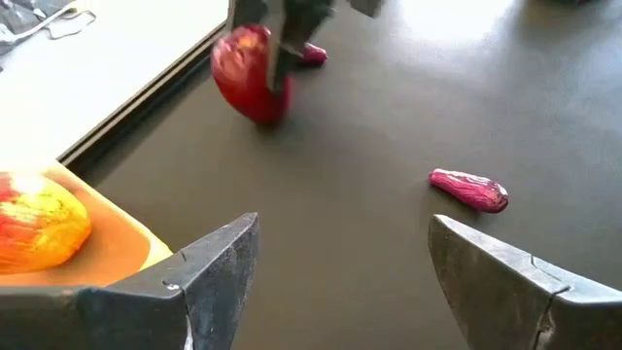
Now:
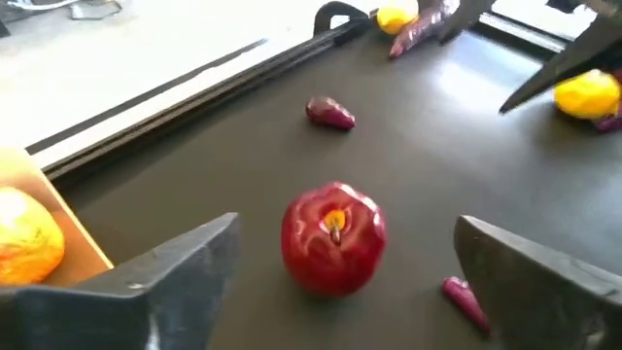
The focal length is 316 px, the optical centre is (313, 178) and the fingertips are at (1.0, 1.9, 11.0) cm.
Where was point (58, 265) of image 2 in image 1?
[90, 234]
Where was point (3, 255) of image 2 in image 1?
[37, 225]
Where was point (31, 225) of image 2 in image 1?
[53, 198]
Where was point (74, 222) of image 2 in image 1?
[98, 198]
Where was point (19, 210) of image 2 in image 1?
[40, 188]
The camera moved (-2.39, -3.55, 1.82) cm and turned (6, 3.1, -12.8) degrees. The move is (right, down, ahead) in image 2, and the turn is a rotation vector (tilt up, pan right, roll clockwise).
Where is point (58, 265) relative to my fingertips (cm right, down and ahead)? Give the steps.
Same point in image 1: (90, 234)
Lens distortion: small
With the camera's turn undone = (90, 234) rotated by (-6, -3.1, 12.8) degrees = (48, 215)
Shift in y = 215 - 265 = -50 px
Pixels from centre = 215 - 178 = 37 px
Depth = (focal length * move down - pixels from centre * move ahead) / shift = (316 * (-3.55) - 37 * 1.82) / (-50) = (-1121.8 - 67.34) / (-50) = -1189.14 / (-50) = 23.8 cm
Right of the camera: about -19.5 cm
Down from the camera: about 6.7 cm
Offset = (right, down, depth) - fingertips = (-19.5, 6.7, 23.8) - (1.0, 1.9, 11.0) = (-20.5, 4.8, 12.8) cm
Between the fingers? no
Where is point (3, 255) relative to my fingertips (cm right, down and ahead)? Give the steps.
Same point in image 1: (37, 225)
Lens distortion: small
With the camera's turn undone = (37, 225) rotated by (-6, -3.1, 12.8) degrees = (-6, 194)
Shift in y = 194 - 255 = -61 px
Pixels from centre = 194 - 178 = 16 px
Depth = (focal length * move down - pixels from centre * move ahead) / shift = (316 * (-3.55) - 16 * 1.82) / (-61) = (-1121.8 - 29.12) / (-61) = -1150.92 / (-61) = 18.9 cm
Right of the camera: about -18.8 cm
Down from the camera: about 4.7 cm
Offset = (right, down, depth) - fingertips = (-18.8, 4.7, 18.9) - (1.0, 1.9, 11.0) = (-19.8, 2.8, 7.9) cm
Between the fingers? no
